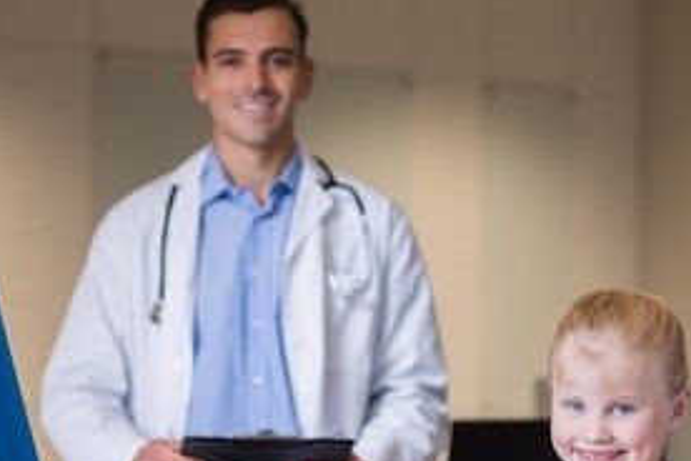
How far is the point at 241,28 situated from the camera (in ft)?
14.0

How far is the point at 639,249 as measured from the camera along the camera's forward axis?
10106mm

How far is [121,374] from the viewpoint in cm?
430

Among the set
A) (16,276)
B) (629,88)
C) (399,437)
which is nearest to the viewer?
(399,437)

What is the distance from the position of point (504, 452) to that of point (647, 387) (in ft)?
9.40

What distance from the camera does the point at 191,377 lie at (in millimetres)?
4209

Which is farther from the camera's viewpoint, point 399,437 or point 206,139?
point 206,139

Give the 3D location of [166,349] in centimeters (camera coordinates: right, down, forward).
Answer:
(-29, 19, 422)

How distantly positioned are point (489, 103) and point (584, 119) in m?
0.51

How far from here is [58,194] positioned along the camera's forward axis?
8400 mm

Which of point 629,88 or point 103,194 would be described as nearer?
point 103,194

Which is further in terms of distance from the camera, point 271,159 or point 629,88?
point 629,88

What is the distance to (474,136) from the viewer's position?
31.2 feet

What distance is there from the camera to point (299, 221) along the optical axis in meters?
4.25

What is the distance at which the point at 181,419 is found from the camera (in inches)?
165

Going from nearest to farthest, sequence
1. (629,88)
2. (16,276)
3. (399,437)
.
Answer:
(399,437) < (16,276) < (629,88)

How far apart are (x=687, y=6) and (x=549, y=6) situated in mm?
581

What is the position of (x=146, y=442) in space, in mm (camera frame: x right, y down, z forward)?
(-319, 339, 4137)

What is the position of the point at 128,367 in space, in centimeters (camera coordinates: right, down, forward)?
(-36, 23, 430)

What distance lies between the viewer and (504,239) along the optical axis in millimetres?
9551

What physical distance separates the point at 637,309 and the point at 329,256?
1.66m

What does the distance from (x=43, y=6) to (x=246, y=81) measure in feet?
13.8

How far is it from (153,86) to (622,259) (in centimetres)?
227
